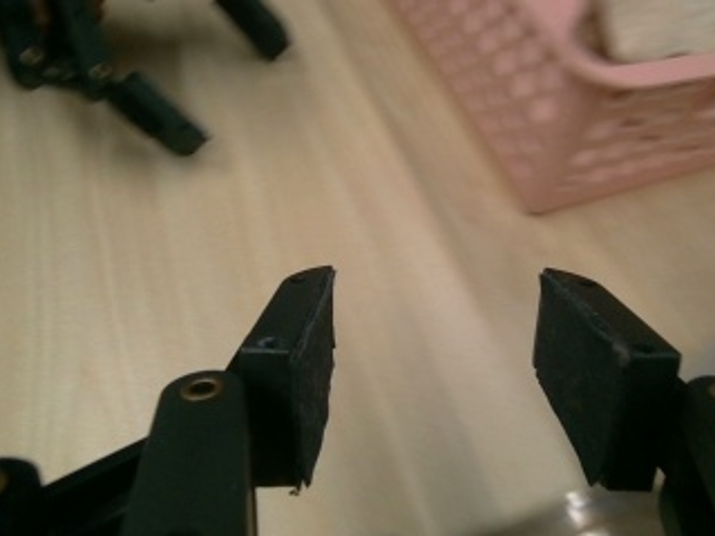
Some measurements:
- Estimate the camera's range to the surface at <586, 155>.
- 18.7 centimetres
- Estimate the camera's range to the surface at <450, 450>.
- 16.7 centimetres
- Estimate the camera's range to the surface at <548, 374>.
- 9.2 centimetres
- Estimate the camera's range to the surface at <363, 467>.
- 16.5 centimetres
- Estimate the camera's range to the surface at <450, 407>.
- 17.5 centimetres
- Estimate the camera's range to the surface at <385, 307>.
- 19.7 centimetres
